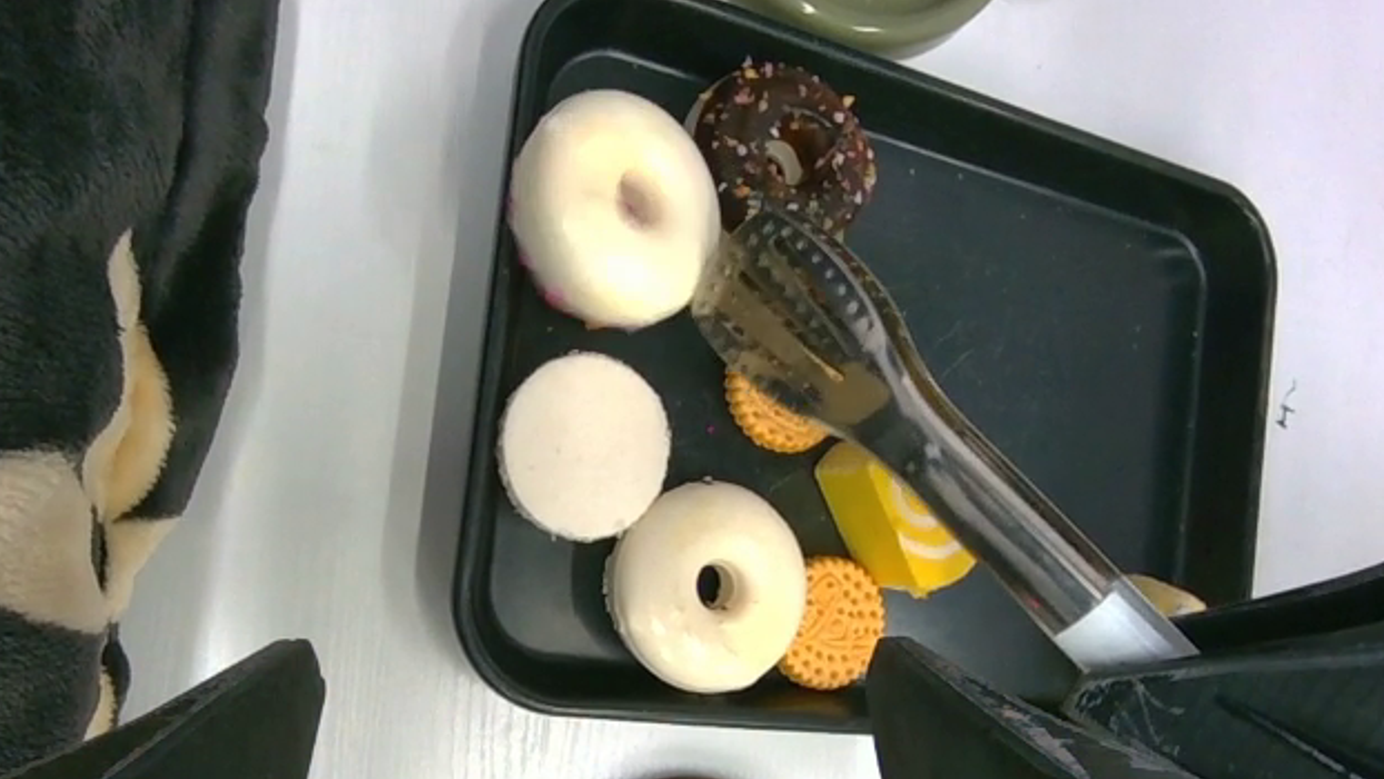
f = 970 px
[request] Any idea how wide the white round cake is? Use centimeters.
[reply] Around 5.4 cm.
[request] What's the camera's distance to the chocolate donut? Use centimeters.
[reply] Around 33.2 cm.
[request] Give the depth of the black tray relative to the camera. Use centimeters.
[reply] Around 40.5 cm.
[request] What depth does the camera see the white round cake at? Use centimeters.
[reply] Around 29.8 cm.
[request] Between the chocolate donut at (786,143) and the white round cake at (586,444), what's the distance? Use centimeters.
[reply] Around 13.2 cm.
